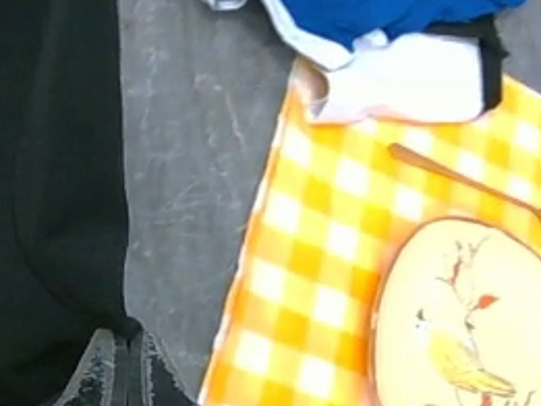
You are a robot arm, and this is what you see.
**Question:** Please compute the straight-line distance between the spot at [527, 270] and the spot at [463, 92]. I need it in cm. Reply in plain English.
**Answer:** From the spot at [527, 270] to the spot at [463, 92] it is 14.7 cm.

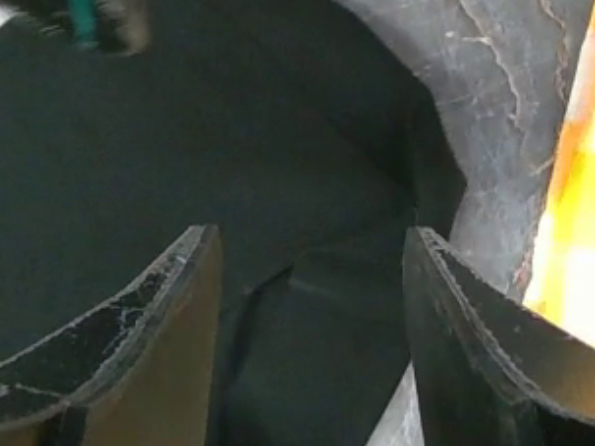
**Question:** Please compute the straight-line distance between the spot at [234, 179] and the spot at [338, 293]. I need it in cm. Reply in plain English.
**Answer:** From the spot at [234, 179] to the spot at [338, 293] it is 4.4 cm.

